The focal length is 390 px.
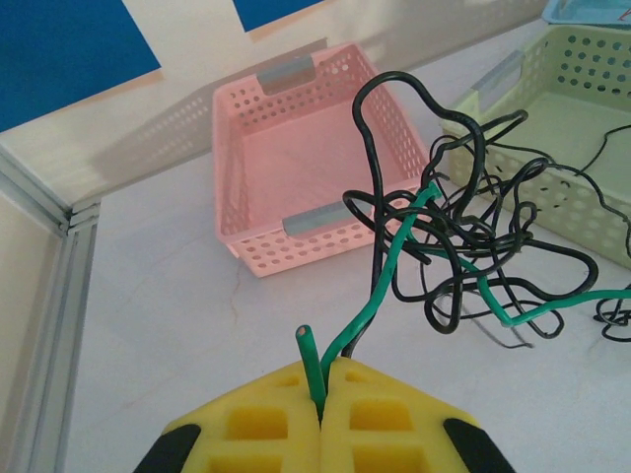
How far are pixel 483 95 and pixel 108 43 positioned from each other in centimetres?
45.8

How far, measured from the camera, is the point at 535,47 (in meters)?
0.427

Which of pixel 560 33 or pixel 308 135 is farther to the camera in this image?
pixel 308 135

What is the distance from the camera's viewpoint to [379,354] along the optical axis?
33.7 centimetres

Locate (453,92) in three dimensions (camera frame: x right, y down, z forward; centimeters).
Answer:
(18.6, -19.6, 52.4)

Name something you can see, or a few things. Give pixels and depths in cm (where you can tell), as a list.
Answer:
- pink perforated plastic basket (297, 251): 38.7 cm
- thin green wire (310, 359)

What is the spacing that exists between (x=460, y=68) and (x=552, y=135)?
0.601 feet

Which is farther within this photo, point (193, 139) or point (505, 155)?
point (193, 139)

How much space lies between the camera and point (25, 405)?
41.5 centimetres

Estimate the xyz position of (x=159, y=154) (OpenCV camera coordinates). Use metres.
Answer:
(-0.250, -0.131, 0.615)

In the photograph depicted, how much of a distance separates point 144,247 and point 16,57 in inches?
10.95

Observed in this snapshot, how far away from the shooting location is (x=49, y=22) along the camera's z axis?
1.499 feet

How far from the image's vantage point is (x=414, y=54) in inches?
24.08

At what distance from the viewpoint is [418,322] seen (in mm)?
344

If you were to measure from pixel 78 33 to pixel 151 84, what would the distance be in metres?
0.098

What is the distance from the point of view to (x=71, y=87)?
0.512 meters

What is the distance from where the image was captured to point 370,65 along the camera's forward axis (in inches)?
18.47
